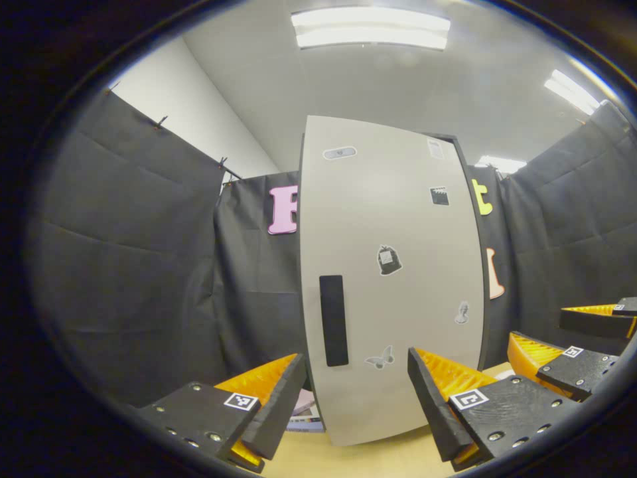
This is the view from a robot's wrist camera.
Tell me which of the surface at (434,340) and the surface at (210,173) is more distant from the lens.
surface at (210,173)
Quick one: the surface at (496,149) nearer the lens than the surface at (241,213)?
No.
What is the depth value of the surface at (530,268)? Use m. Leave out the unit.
0.771
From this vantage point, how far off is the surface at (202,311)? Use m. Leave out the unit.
0.974
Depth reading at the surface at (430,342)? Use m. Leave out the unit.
0.337
